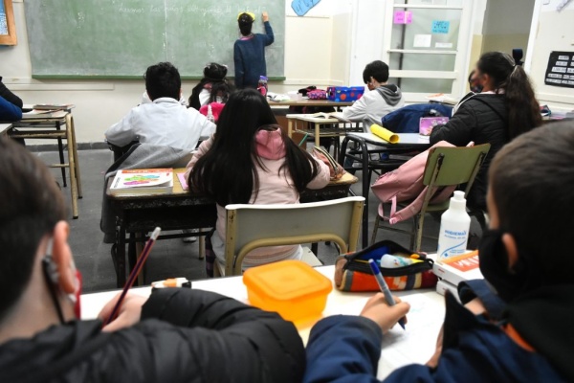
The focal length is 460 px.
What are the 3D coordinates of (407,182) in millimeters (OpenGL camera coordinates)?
(661, 50, -2555)

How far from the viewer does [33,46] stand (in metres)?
5.57

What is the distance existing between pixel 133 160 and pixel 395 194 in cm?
142

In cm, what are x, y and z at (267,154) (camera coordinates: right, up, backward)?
(-8, 14, -182)

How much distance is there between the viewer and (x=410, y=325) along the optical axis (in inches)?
37.7

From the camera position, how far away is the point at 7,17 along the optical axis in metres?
5.35

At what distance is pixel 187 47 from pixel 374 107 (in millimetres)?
3086

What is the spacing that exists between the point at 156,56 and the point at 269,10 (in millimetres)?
1630

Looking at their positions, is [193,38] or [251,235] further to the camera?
[193,38]

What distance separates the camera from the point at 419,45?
19.8 feet

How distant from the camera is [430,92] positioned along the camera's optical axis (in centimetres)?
636

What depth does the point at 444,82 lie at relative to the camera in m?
6.29

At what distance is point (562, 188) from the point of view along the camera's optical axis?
1.81ft

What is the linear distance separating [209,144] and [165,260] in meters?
1.16

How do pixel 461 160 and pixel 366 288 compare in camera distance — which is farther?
pixel 461 160

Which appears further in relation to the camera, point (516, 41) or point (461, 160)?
point (516, 41)

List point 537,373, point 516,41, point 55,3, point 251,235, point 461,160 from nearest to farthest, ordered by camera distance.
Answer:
point 537,373
point 251,235
point 461,160
point 55,3
point 516,41

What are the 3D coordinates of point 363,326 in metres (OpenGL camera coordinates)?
(0.13, -0.23, -0.80)

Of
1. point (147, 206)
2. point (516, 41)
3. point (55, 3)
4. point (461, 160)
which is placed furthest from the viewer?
point (516, 41)

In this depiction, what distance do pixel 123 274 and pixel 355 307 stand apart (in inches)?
53.2

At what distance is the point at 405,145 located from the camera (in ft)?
9.75

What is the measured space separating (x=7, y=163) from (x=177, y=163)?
6.04 feet

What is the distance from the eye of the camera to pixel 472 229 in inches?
130
